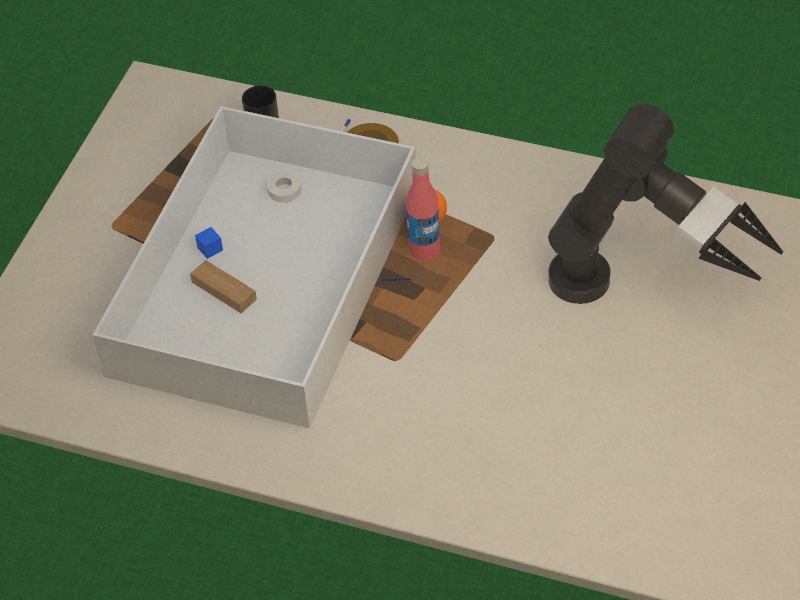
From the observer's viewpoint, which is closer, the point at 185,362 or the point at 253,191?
the point at 185,362

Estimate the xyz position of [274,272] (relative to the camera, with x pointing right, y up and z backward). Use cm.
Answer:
(-23.6, 5.2, -364.2)

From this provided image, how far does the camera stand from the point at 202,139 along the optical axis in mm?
3713

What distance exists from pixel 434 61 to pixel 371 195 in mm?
1635

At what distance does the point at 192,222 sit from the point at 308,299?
0.308 metres

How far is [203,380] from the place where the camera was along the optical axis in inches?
133.96

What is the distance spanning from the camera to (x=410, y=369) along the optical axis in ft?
11.426

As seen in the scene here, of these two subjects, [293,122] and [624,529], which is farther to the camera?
[293,122]

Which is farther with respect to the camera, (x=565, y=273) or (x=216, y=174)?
(x=216, y=174)

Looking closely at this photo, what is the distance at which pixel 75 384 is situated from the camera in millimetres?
3496

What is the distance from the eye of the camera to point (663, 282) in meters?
3.588

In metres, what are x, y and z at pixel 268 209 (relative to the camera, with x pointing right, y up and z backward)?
(-0.255, 0.175, -3.747)

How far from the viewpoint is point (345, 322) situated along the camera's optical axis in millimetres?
3476

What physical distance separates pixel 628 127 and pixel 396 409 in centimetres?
65.2

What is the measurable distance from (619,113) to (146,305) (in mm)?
1948

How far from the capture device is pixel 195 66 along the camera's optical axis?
210.77 inches

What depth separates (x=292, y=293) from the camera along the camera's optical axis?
141.97 inches
